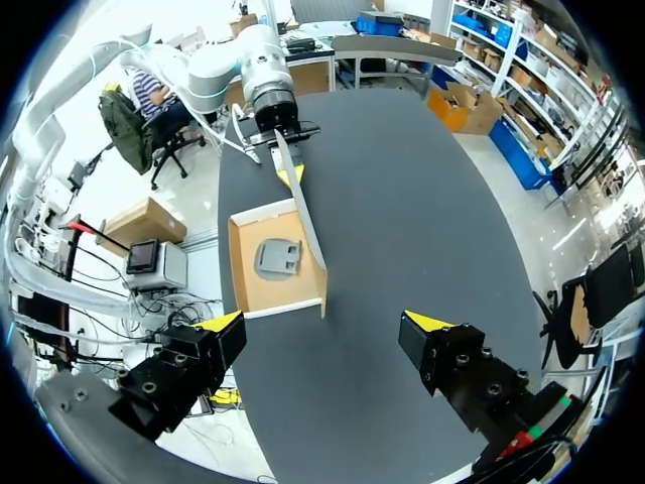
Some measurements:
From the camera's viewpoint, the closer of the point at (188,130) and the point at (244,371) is the point at (244,371).
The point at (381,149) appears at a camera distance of 494 mm.
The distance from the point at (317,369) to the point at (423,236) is 324 mm.
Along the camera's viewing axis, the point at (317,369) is 316 mm out.
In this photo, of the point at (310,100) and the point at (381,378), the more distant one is the point at (310,100).
